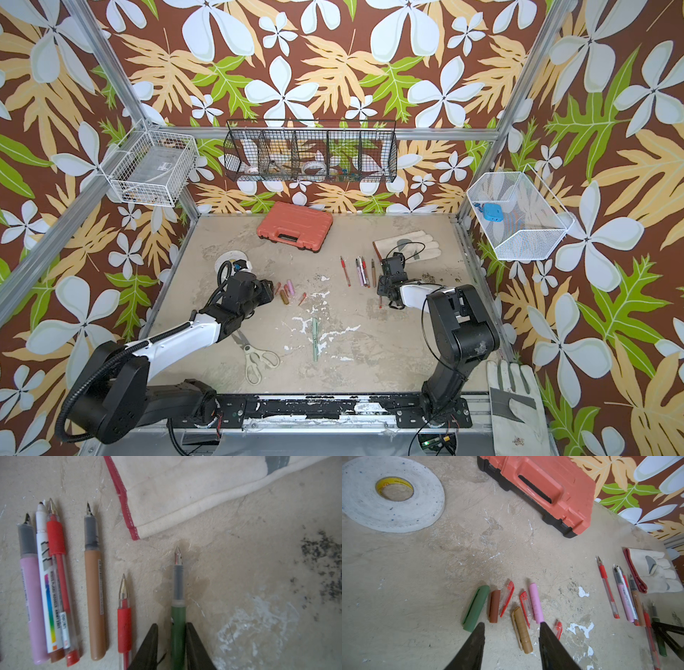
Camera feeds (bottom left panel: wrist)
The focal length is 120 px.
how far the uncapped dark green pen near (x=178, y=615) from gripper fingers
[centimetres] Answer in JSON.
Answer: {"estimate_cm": 1.5}
